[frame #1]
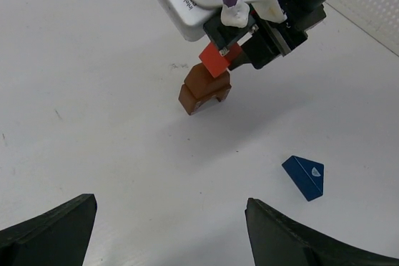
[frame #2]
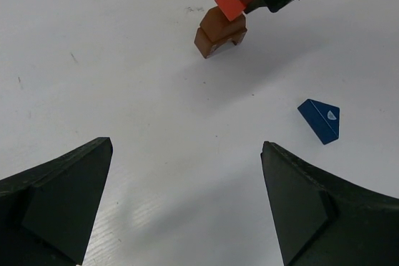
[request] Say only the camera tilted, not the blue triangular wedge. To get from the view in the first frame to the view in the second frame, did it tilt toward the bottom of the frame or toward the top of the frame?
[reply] toward the bottom of the frame
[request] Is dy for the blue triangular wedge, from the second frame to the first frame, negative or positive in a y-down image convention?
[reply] positive
